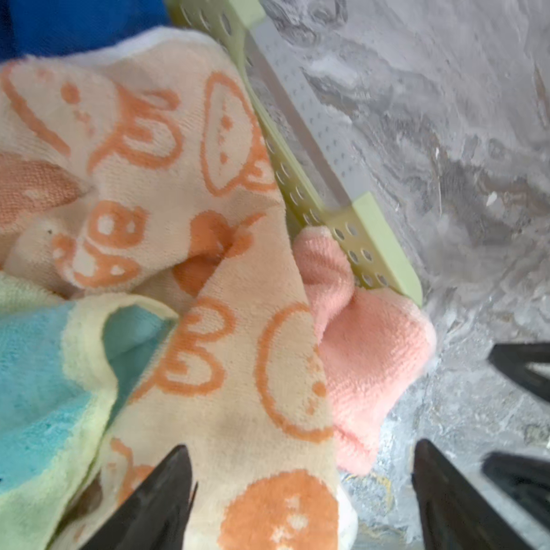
- In the wrist-mounted camera's picture, how far above or below the tool's aim does the orange-and-cream patterned towel seen at (86, 144) appear?
- up by 3.2 in
- Do you know how far the fingertips are from the pink towel seen at (373, 331)?
- approximately 2.8 in
- How far apart sideways are the gripper tips and the orange-and-cream patterned towel seen at (86, 144), and in what direction?
- left by 2.8 in
- What forward advance puts the fingertips level with the orange-and-cream patterned towel seen at (86, 144)?
- approximately 2.1 in
